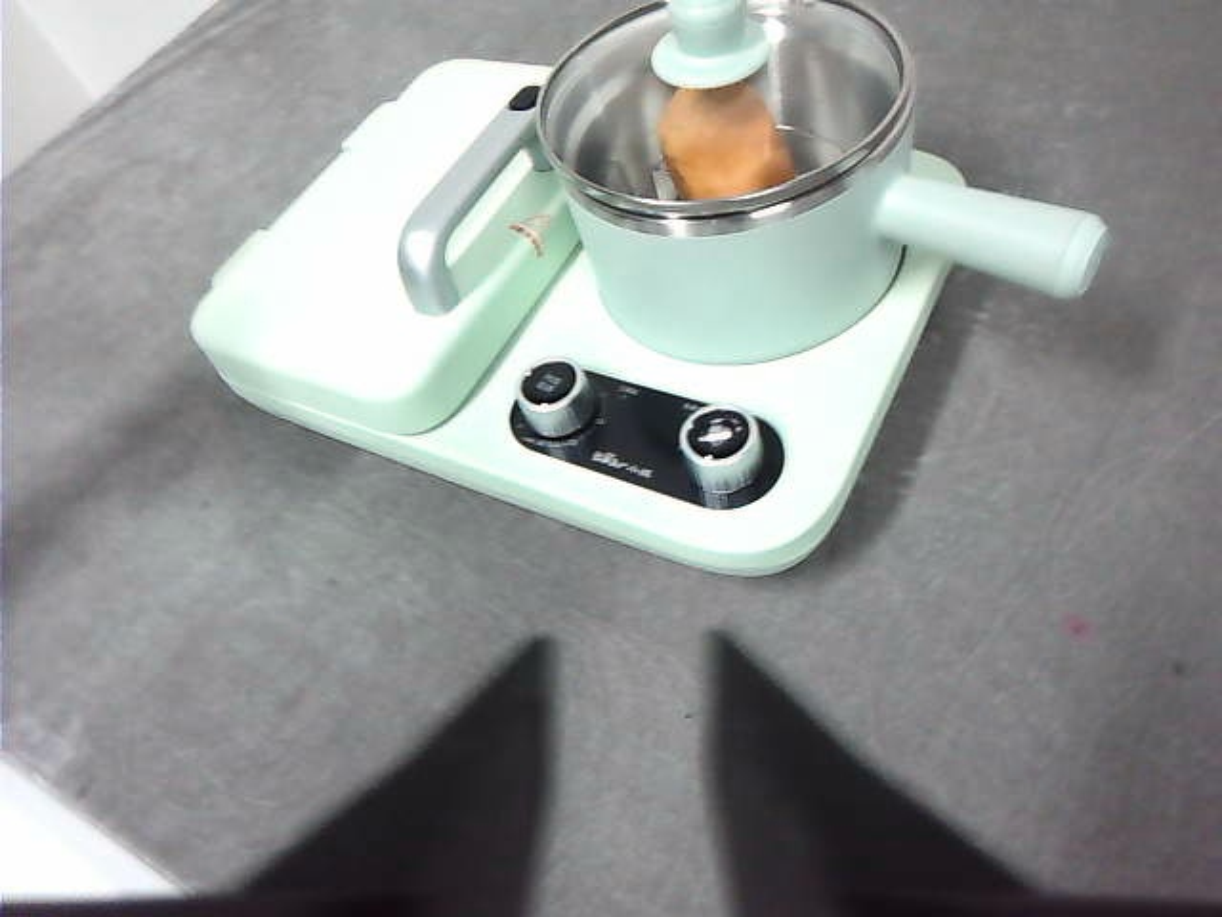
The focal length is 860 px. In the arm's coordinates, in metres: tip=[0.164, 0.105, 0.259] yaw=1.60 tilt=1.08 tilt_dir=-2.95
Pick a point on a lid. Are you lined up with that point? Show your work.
Lid: at (726, 86)
Where the gripper would land if it went straight down: below the picture
Gap right in the picture ≈ 0.019 m
Gap up in the picture ≈ 0.287 m
Picture right, in the arm's axes = (cos(yaw), sin(yaw)) = (cos(1.60), sin(1.60)) = (-0.029, 1.000)
Picture up, in the arm's axes = (-sin(yaw), cos(yaw)) = (-1.000, -0.029)
Move = gap right × picture right + gap up × picture up = 0.019 × (-0.029, 1.000) + 0.287 × (-1.000, -0.029) = (-0.288, 0.011) m
Goal = tip + move = (0.164, 0.105) + (-0.288, 0.011) = (-0.124, 0.116) m
Length of the move = √((-0.288)² + 0.011²) = 0.288 m
Lined up (within 0.02 m)? 0.288 ≥ 0.02, so no
